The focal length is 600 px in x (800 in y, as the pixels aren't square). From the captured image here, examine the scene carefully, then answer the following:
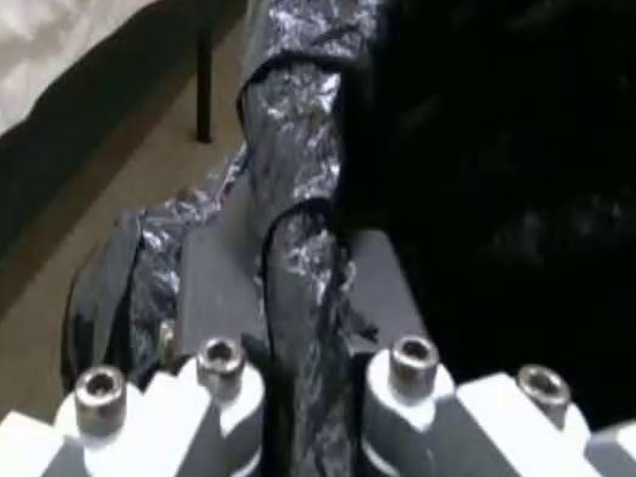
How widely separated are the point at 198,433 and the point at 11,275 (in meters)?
0.788

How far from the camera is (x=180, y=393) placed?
0.084 metres

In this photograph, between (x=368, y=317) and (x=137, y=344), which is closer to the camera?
(x=368, y=317)

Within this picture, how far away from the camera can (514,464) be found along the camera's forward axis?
0.245 ft

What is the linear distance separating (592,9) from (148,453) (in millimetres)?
152

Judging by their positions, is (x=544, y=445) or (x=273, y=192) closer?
(x=544, y=445)

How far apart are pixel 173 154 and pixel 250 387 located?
3.120ft

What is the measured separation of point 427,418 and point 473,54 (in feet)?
0.314

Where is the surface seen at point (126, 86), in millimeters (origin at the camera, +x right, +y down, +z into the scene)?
(-220, -132, 658)

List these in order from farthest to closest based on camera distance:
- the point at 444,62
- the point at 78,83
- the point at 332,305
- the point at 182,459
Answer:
the point at 78,83 → the point at 444,62 → the point at 332,305 → the point at 182,459

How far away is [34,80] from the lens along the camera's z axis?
40.6 cm

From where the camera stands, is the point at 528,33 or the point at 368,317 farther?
the point at 528,33

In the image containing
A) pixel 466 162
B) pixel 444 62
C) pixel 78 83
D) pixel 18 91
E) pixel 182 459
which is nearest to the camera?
pixel 182 459

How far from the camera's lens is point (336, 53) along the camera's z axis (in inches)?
4.40

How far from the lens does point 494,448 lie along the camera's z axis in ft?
0.254

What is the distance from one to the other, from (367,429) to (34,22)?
37.9 centimetres

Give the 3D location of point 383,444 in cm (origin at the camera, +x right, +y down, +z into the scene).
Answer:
(0.9, 2.3, 9.3)

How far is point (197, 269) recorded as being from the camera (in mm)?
110

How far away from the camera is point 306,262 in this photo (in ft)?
0.328

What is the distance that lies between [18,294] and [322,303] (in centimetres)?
75.6

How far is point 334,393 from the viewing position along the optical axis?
9.5 cm

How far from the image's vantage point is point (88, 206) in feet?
2.880

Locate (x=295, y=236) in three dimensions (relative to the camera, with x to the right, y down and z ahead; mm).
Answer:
(-4, 0, 102)
